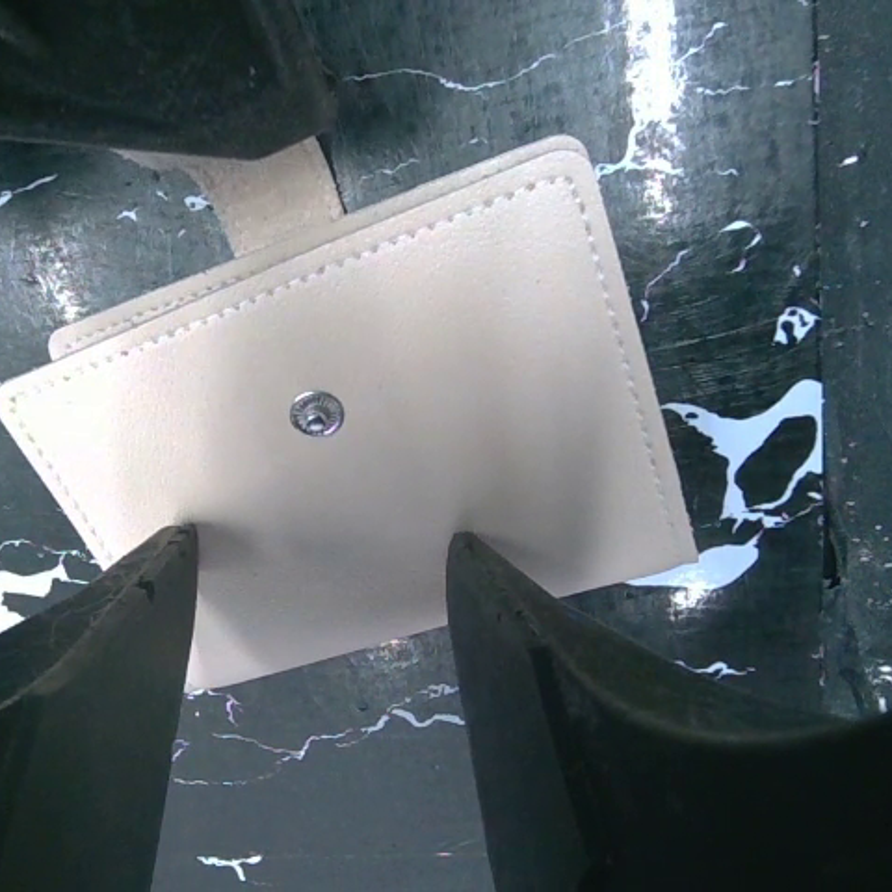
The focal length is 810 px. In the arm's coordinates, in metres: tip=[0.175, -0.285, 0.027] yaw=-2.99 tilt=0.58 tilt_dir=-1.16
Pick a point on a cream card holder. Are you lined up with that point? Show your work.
Cream card holder: pixel (439, 311)
Going straight down, the gripper lands at: (316, 548)
Gap right in the image ~ 0.021 m
Gap up in the image ~ 0.045 m
Image right, in the arm's axes = (cos(yaw), sin(yaw)) = (cos(-2.99), sin(-2.99)) = (-0.989, -0.151)
Image up, in the arm's axes = (-sin(yaw), cos(yaw)) = (0.151, -0.989)
Move = gap right * image right + gap up * image up = 0.021 * (-0.989, -0.151) + 0.045 * (0.151, -0.989) = (-0.014, -0.048) m
New position = tip + move = (0.175, -0.285) + (-0.014, -0.048) = (0.161, -0.333) m
Distance to move = sqrt((-0.014)**2 + (-0.048)**2) = 0.050 m
Lined up (within 0.02 m)? 0.050 >= 0.02, so no
